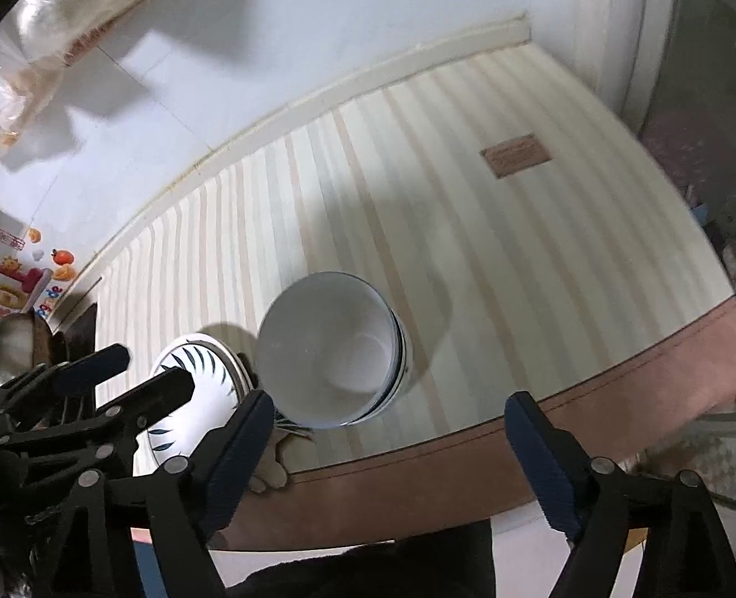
nearer item, the bowls seen at x=335, y=351 vs the plates seen at x=209, y=398 = The bowls
measured depth of the spot at x=401, y=427 = 31.8 cm
viewer distance to the spot at x=159, y=492 = 5.9 cm
